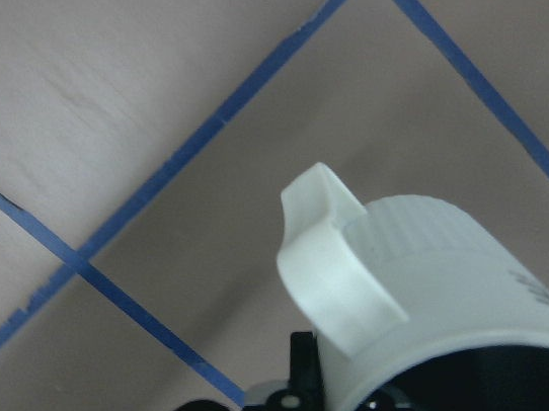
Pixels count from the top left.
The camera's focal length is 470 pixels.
point <440, 281>-to-point <137, 147> depth gap (cm) = 14.1
point <427, 344>-to-point <253, 175> depth gap (cm) = 16.5
point <28, 275> distance to camera (cm) = 27.7
point <428, 60> range from camera (cm) = 25.6
